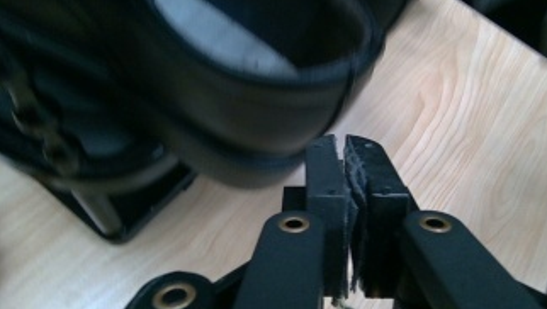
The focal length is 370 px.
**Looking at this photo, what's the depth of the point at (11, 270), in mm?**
Roughly 255 millimeters.

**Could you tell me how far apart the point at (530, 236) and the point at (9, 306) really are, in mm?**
About 419 millimeters apart.

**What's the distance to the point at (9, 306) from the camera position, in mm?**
Approximately 245 millimeters.

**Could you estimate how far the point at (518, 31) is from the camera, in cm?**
Estimated at 50.3 centimeters.

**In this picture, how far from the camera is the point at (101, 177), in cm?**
Maybe 18.8 centimeters.

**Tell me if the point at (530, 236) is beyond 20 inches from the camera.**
no

